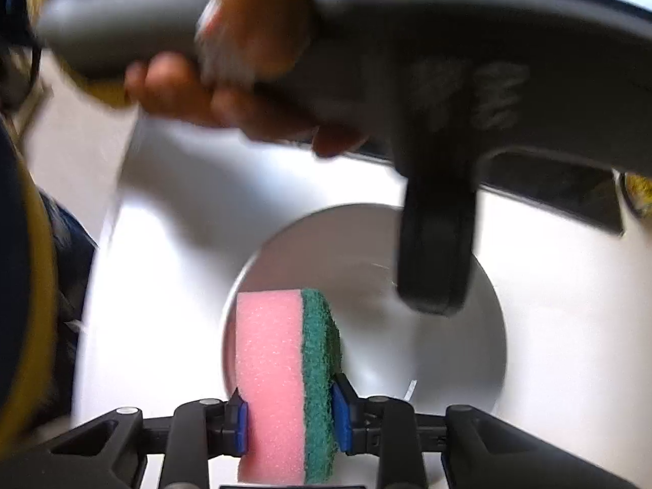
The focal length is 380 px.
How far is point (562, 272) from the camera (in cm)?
26.4
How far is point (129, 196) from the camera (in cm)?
24.1
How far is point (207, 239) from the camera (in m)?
0.241
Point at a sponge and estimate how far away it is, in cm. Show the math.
Location: (287, 337)
Edges: (238, 388), (330, 385)
Apparent span = √((330 - 238)² + (388 - 385)²) = 92 px
Actual span ≈ 2.9 cm
Depth = focal length × actual span / apparent span = 380 × 2.9 / 92 = 12.0 cm
